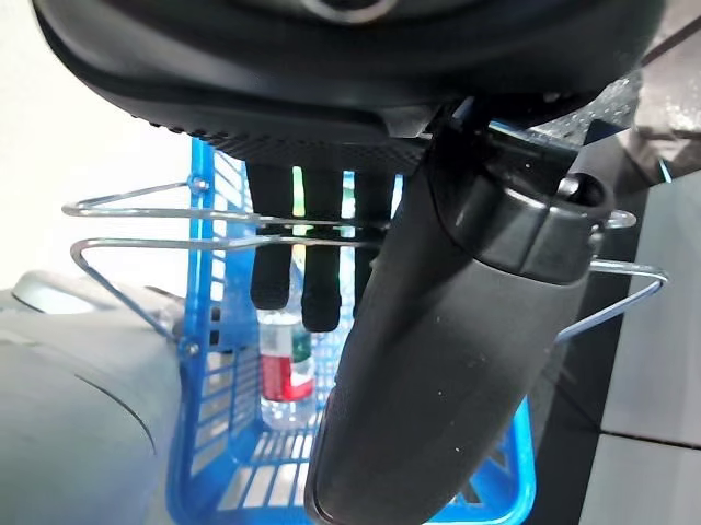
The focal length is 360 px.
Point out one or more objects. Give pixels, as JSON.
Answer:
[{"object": "red label", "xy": [287, 366]}]

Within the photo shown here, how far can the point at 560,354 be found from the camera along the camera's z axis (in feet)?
2.490
